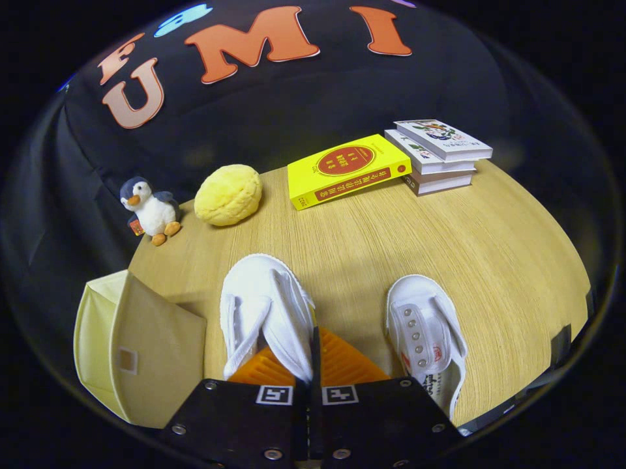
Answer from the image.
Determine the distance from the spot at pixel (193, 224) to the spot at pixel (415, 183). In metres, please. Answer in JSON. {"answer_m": 0.530}
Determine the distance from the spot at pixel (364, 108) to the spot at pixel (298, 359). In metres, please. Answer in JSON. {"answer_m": 0.646}
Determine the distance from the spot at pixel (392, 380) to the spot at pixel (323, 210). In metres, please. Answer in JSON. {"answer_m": 0.376}
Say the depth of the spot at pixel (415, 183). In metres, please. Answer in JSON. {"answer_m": 0.381}
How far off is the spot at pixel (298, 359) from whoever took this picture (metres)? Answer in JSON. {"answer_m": 0.093}
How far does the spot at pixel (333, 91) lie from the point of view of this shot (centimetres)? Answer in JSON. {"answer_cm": 45.5}
